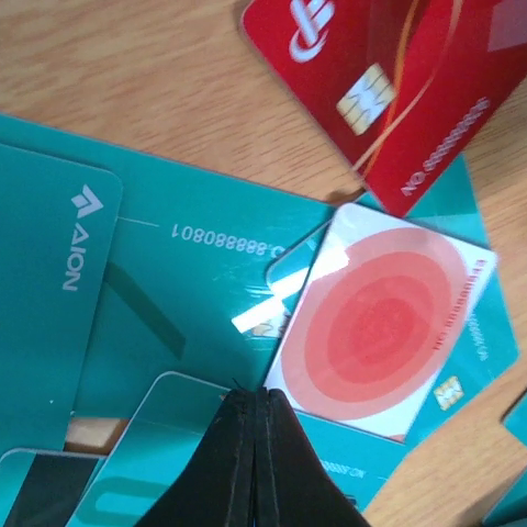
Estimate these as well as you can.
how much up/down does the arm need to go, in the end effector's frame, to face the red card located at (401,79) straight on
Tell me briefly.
It's 6.7 cm up.
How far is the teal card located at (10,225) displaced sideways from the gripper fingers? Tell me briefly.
I'd say 3.9 cm to the left.
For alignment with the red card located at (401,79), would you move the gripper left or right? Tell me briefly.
My answer: right.
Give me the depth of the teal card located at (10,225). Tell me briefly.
Approximately 6.7 cm.
